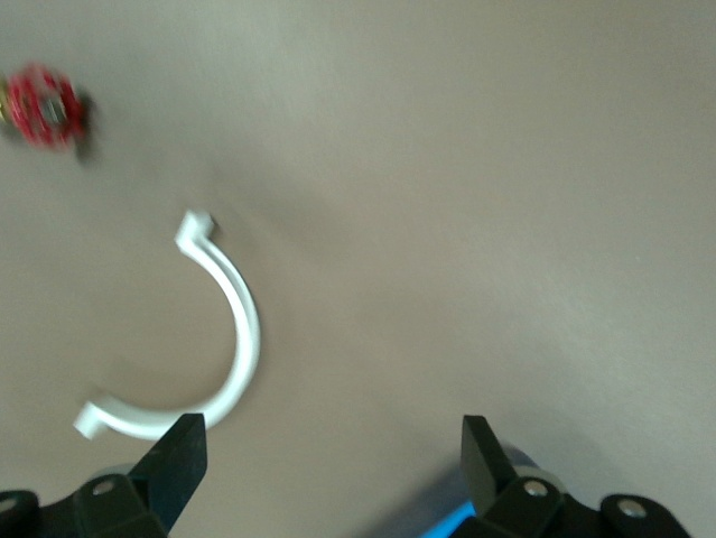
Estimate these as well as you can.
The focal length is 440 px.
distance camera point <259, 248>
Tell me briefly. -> Roughly 32.9 cm.
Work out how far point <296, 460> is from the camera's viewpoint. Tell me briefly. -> Close to 35.5 cm.
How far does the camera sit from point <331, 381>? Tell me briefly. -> Roughly 34.2 cm from the viewpoint.
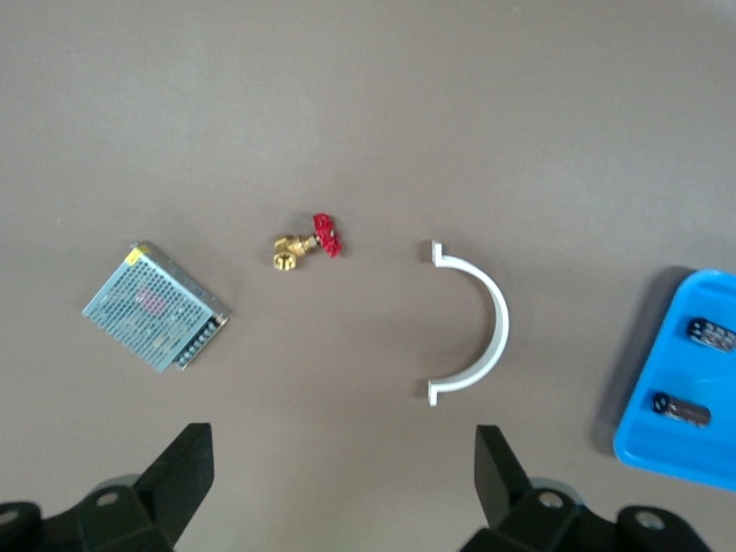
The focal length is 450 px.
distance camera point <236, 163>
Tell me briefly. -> Roughly 49.8 cm.
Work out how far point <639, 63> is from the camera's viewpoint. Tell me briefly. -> Close to 49.3 cm.
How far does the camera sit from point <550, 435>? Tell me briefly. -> Roughly 58.7 cm from the viewpoint.
